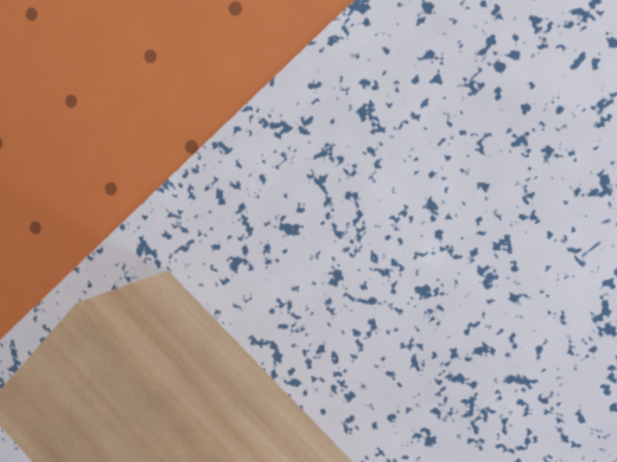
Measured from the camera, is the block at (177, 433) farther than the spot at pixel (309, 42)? No.
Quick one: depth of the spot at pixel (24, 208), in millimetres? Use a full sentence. The z-distance from the camera to the spot at pixel (24, 208) is 244 millimetres.
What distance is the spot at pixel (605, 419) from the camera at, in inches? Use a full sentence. The distance from the camera to the spot at pixel (605, 419) is 8 inches.
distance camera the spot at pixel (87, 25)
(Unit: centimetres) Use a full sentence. The distance from the camera to the spot at pixel (87, 25) is 23 centimetres.
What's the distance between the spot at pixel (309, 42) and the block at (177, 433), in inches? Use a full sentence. distance from the spot at pixel (309, 42) to the block at (177, 433) is roughly 5 inches
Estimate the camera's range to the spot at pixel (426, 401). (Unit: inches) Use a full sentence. The spot at pixel (426, 401) is at a depth of 8 inches.
